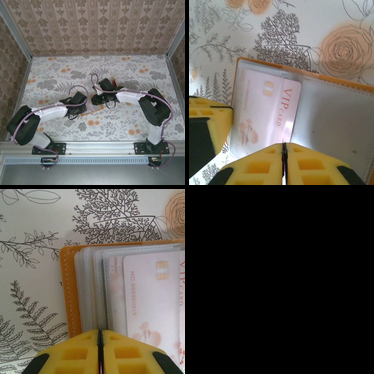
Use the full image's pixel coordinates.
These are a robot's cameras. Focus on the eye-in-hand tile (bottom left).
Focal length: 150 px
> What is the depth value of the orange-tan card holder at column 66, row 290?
around 10.0 cm
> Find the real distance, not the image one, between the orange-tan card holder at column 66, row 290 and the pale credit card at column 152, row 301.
around 5.5 cm
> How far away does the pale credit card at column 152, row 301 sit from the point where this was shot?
around 9.2 cm
